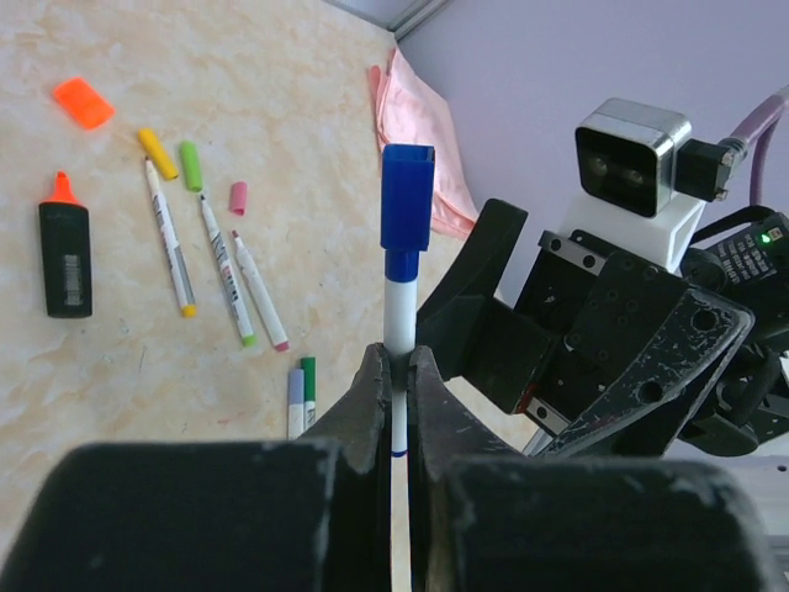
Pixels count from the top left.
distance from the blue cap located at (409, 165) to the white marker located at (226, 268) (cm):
32
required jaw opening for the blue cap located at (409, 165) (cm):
1
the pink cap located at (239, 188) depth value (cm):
44
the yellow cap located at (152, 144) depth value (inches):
15
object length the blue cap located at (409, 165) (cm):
3
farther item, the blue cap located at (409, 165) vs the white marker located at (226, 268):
white marker
